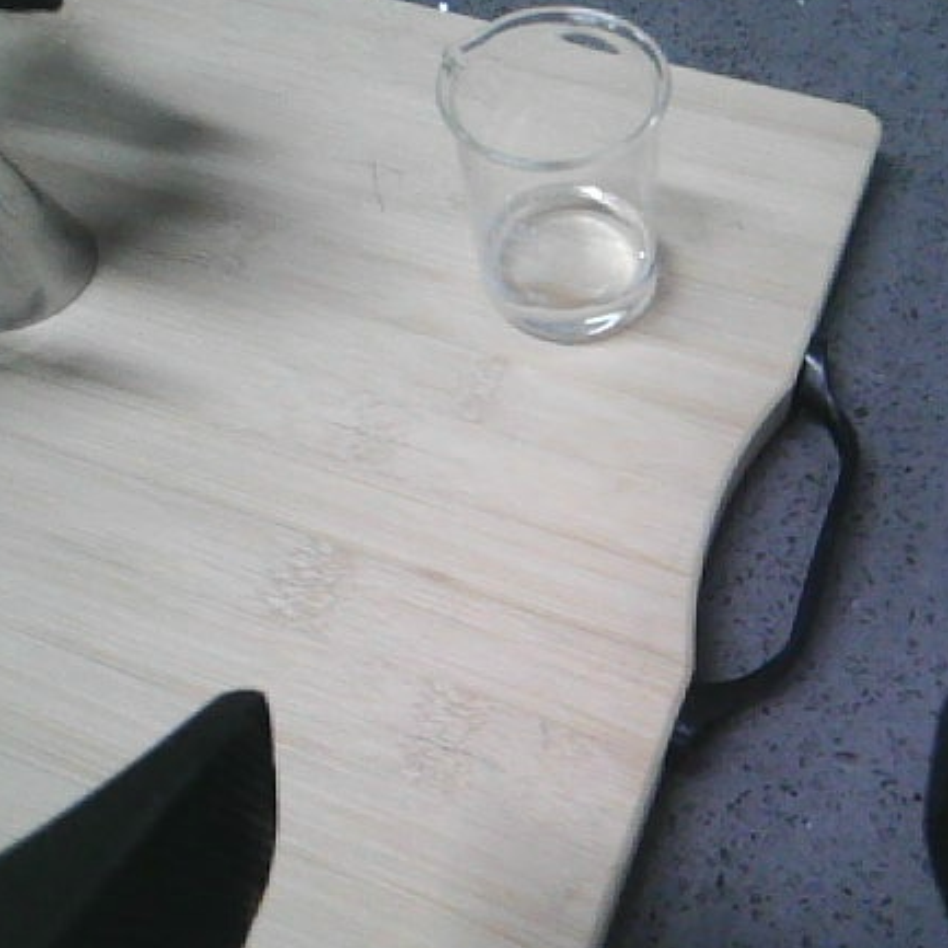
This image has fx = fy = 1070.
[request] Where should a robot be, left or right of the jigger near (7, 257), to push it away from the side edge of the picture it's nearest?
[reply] Left.
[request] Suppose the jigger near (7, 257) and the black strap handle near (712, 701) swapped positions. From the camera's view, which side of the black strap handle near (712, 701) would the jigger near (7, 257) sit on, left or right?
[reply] Right.
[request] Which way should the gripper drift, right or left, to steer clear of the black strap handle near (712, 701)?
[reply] Left.
